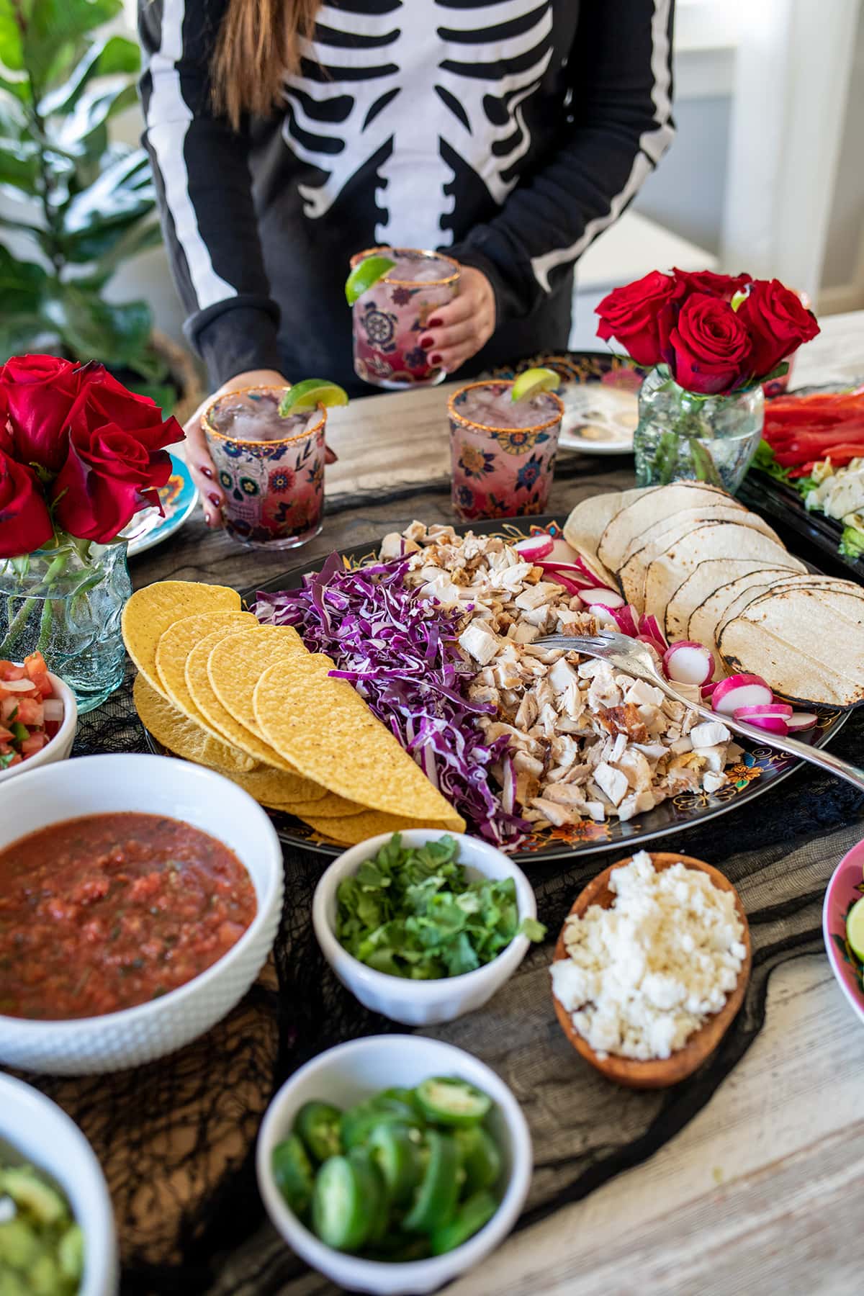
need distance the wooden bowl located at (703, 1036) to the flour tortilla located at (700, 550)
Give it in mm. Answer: 410
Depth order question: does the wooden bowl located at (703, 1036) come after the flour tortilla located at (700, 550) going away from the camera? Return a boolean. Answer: False
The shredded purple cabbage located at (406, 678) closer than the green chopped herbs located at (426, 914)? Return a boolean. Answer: False
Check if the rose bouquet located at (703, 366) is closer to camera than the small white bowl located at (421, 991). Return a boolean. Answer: False
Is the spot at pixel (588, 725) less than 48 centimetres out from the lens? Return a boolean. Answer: False
